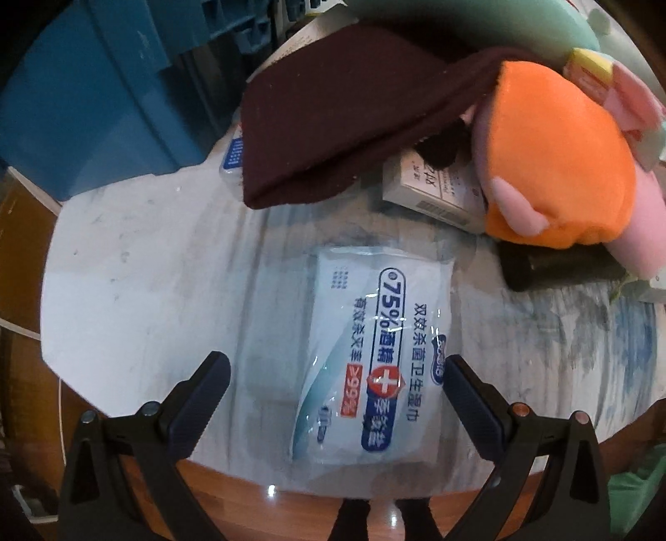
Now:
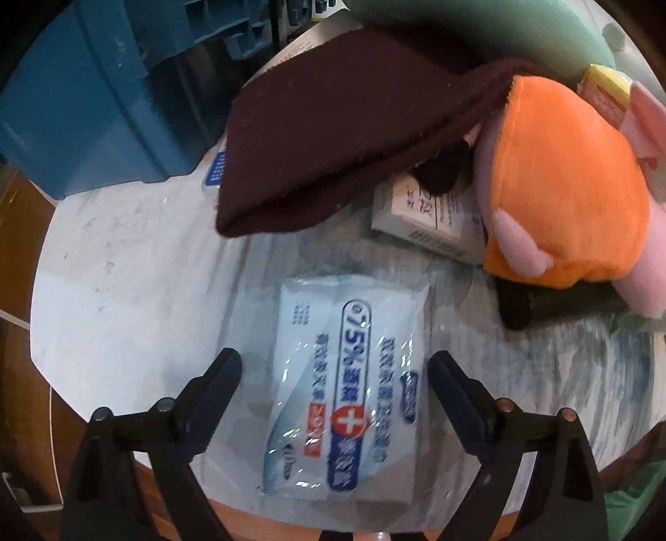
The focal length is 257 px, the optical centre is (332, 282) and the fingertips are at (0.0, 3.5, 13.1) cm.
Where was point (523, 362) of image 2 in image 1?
[529, 323]
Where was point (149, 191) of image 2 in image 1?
[160, 182]
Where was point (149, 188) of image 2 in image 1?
[160, 180]
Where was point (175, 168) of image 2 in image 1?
[187, 158]
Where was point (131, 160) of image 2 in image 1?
[142, 153]
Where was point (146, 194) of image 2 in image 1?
[157, 186]
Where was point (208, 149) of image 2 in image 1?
[217, 140]
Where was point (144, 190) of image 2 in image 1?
[155, 182]
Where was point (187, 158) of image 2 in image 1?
[198, 149]
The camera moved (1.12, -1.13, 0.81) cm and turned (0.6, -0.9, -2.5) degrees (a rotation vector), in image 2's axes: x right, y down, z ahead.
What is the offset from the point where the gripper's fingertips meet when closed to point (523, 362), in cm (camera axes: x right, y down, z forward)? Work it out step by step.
Same point in image 1: (529, 323)
Lens distortion: too large to triangulate
Estimated depth ≈ 9.1 cm
Right of the camera ≈ 8.9 cm
Down from the camera ≈ 3.8 cm
Offset = (right, down, depth) − fingertips = (8.9, 3.8, 9.1) − (0.0, 3.5, 13.1) = (8.9, 0.3, -4.0) cm
Between the fingers? no
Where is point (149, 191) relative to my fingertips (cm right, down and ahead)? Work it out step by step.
Same point in image 1: (160, 182)
Lens distortion: too large to triangulate
Estimated depth ≈ 14.2 cm
Right of the camera ≈ -13.3 cm
Down from the camera ≈ -6.6 cm
Offset = (right, down, depth) − fingertips = (-13.3, -6.6, 14.2) − (0.0, 3.5, 13.1) = (-13.3, -10.1, 1.1) cm
Between the fingers? no
